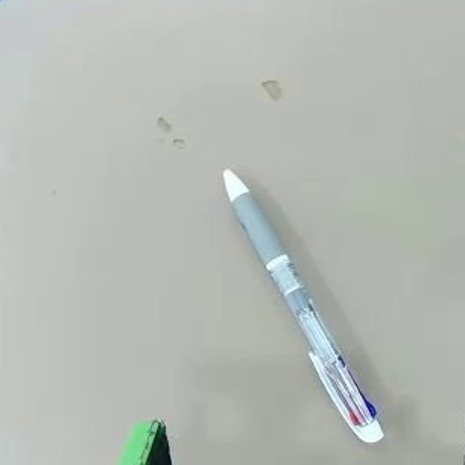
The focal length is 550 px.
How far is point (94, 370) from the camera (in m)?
0.261
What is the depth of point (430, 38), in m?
0.256
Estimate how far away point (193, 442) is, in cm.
25.0
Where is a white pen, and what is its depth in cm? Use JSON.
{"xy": [303, 309], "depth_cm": 24.2}
